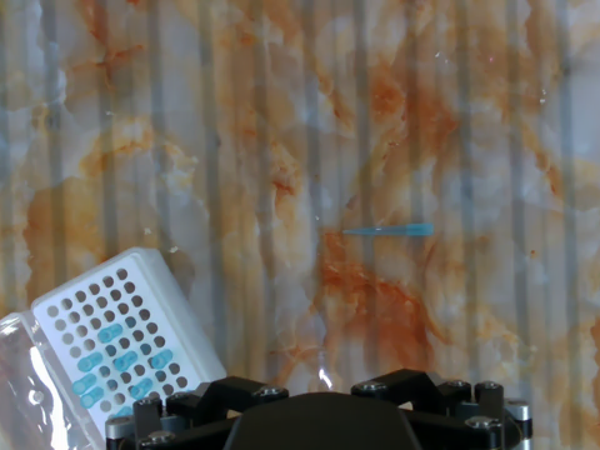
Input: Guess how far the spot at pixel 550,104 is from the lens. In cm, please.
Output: 44.5 cm
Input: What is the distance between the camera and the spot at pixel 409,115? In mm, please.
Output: 449 mm
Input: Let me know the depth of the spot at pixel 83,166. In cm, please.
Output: 45.5 cm
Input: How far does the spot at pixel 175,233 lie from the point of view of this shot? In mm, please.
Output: 453 mm
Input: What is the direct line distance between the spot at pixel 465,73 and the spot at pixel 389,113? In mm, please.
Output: 68 mm
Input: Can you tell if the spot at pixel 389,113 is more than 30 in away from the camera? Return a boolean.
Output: false
